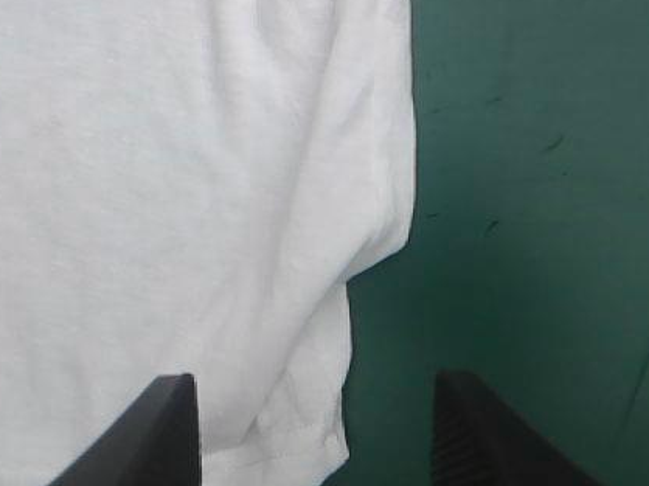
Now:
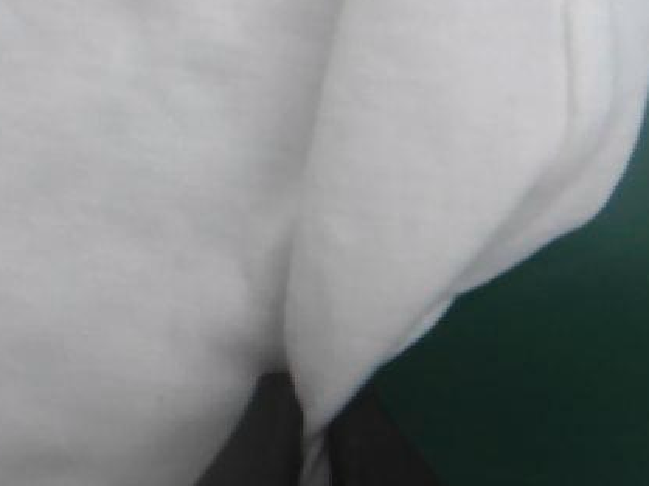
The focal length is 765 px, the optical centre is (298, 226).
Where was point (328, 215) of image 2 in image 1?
[297, 257]
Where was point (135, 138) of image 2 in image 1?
[229, 228]
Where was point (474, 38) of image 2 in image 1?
[347, 195]
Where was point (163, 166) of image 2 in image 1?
[239, 240]
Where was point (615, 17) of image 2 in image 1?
[398, 191]
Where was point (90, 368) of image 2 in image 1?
[200, 323]
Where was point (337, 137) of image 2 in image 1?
[301, 228]
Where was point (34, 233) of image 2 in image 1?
[186, 264]
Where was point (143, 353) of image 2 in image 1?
[222, 318]
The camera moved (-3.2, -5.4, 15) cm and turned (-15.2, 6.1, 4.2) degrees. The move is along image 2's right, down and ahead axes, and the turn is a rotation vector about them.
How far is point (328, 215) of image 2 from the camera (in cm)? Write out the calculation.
Same point in image 1: (297, 257)
Lens distortion: small
Without the rotation = (297, 257) rotated by (15.2, -6.1, -4.2) degrees = (208, 54)
Disparity in y = 54 − 215 = -161 px
Pixels from centre = 54 − 226 = -172 px
Depth = (focal length × move down − pixels from centre × move ahead) / disparity = (765 × (-5.4) − (-172) × 15) / (-161) = (-4131 − (-2580)) / (-161) = -1551 / (-161) = 9.6 cm
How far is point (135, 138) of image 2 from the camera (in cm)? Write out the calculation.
Same point in image 1: (229, 228)
Lens distortion: small
Without the rotation = (229, 228) rotated by (15.2, -6.1, -4.2) degrees = (134, 27)
Disparity in y = 27 − 138 = -111 px
Pixels from centre = 27 − 226 = -199 px
Depth = (focal length × move down − pixels from centre × move ahead) / disparity = (765 × (-5.4) − (-199) × 15) / (-111) = (-4131 − (-2985)) / (-111) = -1146 / (-111) = 10.3 cm
